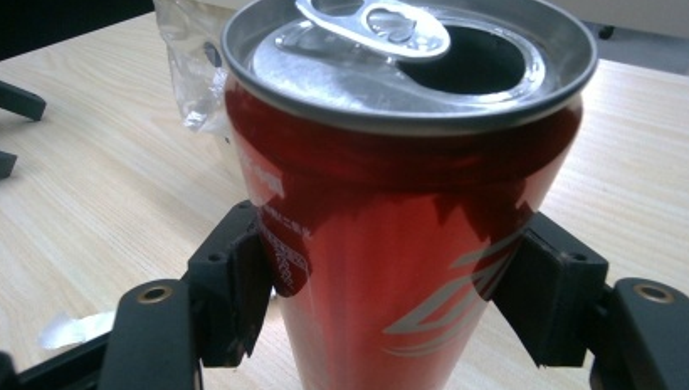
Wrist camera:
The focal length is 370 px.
- how much farther is the spot at pixel (99, 76) compared to the spot at pixel (101, 239)
In m, please. Number only.
= 0.166
- how far apart the upright red drink can at (400, 236) and the spot at pixel (291, 286)
In m, please. Number only.
= 0.030
- I want to know how far the spot at pixel (86, 36) is from the camera. In m, please. Number only.
= 0.496
